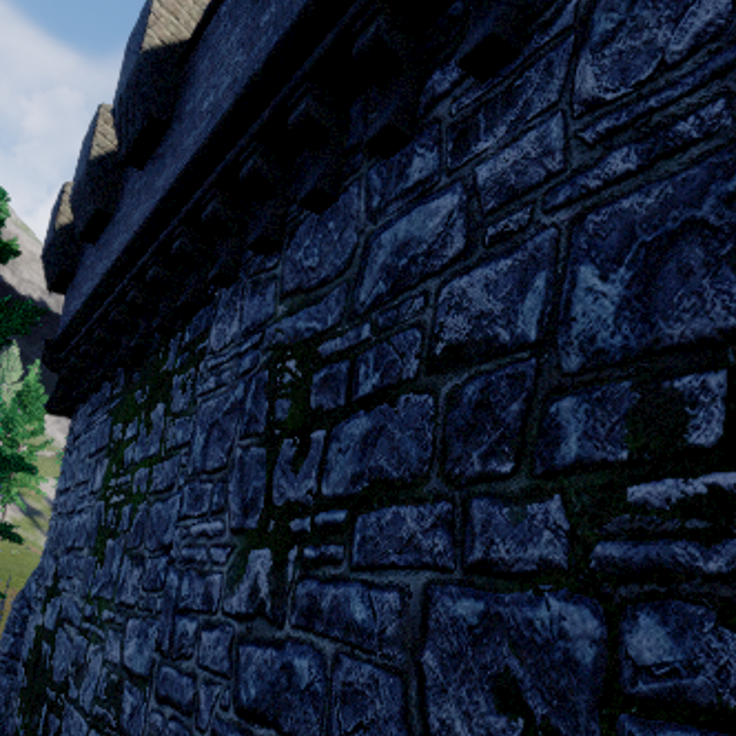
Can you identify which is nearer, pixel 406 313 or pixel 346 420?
pixel 406 313

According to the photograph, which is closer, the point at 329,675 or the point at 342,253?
the point at 329,675

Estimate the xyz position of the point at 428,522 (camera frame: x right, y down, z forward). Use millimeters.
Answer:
(317, 803, 3558)

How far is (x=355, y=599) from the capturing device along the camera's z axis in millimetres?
3946

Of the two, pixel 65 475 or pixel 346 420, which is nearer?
pixel 346 420

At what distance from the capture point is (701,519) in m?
2.26

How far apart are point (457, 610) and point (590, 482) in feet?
3.10

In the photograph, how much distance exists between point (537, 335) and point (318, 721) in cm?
254

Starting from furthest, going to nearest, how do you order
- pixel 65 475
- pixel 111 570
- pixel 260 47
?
pixel 65 475 > pixel 111 570 > pixel 260 47

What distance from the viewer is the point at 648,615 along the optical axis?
232cm

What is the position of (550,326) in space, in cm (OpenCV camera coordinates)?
(83, -17, 318)

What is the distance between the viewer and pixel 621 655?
2.36m

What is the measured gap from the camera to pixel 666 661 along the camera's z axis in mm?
2210

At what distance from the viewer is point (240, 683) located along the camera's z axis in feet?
16.2

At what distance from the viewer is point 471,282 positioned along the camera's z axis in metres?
3.82

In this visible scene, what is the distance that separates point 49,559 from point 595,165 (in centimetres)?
1217

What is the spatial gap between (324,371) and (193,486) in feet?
8.32

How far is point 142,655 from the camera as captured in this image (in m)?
6.96

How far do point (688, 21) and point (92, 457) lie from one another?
10.6m

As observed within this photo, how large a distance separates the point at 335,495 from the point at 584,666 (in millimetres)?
2243

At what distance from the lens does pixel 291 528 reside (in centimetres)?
488

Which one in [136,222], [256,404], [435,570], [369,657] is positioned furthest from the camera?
[136,222]

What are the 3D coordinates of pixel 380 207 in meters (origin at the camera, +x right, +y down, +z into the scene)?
(0.10, -1.06, 5.00)
